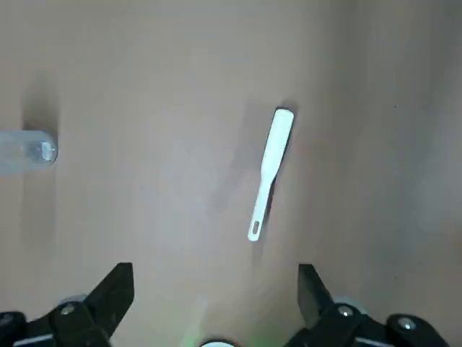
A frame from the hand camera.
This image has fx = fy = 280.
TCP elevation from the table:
48.6 cm
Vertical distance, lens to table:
63.1 cm
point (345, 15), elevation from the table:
0.0 cm
